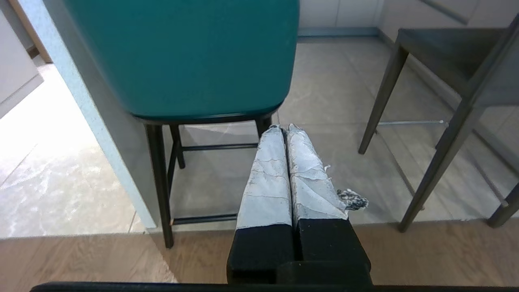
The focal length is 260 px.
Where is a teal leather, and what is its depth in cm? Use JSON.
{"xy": [193, 56], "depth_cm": 44.0}
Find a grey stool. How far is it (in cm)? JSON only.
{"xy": [469, 55], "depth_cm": 73.3}
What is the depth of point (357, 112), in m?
1.54
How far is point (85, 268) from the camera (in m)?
0.88
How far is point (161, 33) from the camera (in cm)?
40.5
